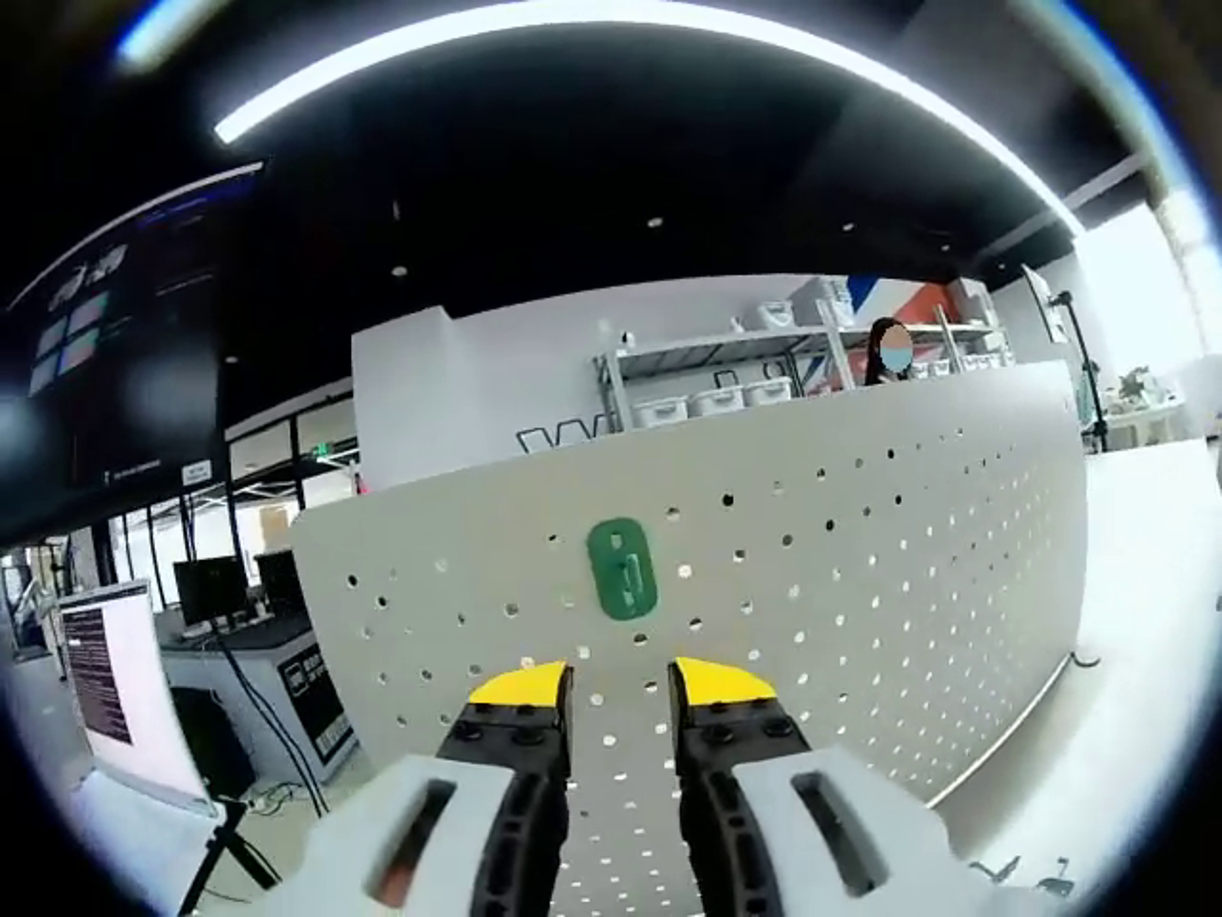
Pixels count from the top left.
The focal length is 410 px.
Operator: Planning a pinch grasp on the green hook assembly: how wide is it? Roughly is fine. Answer in a sentence.
Robot: The width across the green hook assembly works out to 25 mm.
Operator: what depth is the white perforated mounting plate at
Roughly is fine. Answer in a sentence.
Robot: The camera sees the white perforated mounting plate at a depth of 178 mm.
